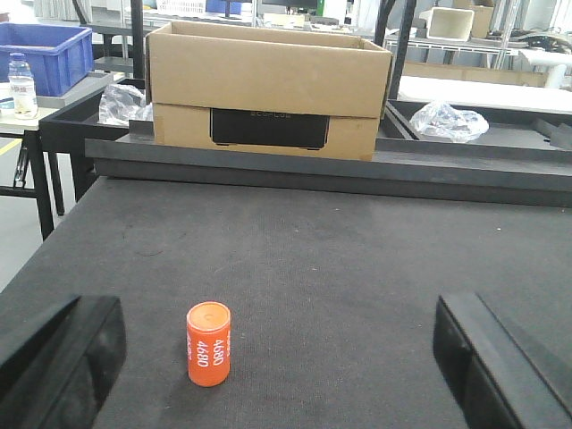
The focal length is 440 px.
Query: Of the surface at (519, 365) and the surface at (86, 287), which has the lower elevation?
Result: The surface at (86, 287).
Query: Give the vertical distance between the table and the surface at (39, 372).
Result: 0.342 m.
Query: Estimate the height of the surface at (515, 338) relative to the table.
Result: 0.349 m.
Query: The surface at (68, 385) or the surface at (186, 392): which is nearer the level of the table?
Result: The surface at (186, 392).
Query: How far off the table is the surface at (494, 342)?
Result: 0.349 m.
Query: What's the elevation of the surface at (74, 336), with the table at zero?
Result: 0.341 m.
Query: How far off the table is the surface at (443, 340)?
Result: 0.341 m.
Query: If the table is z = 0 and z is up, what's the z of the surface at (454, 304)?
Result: 0.348 m.
